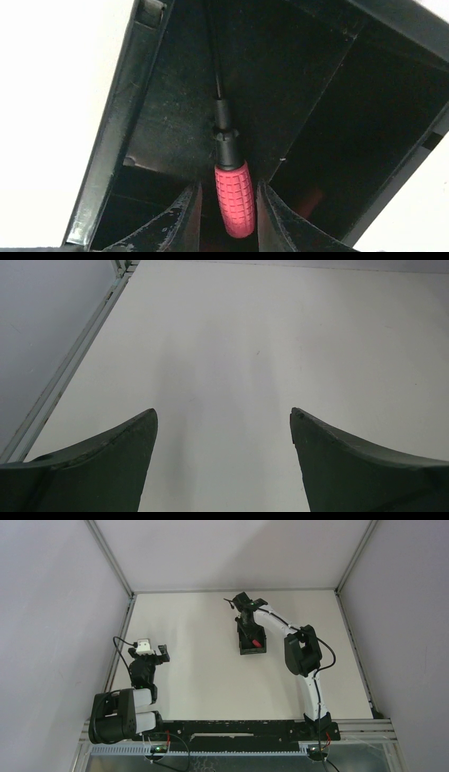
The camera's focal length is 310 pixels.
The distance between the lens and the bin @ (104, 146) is 10.9 cm.
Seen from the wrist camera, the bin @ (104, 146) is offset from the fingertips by 4.3 cm left.
